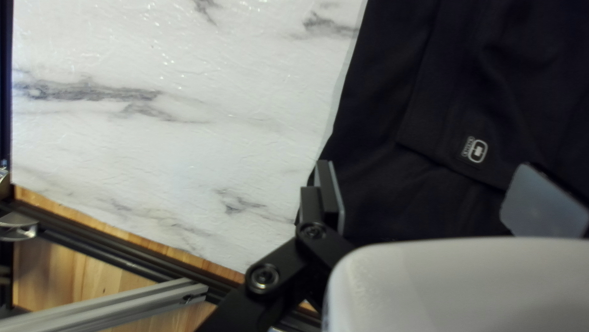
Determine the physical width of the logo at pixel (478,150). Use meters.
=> Approximately 0.016 meters
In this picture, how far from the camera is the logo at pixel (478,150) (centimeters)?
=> Approximately 23.2 centimeters
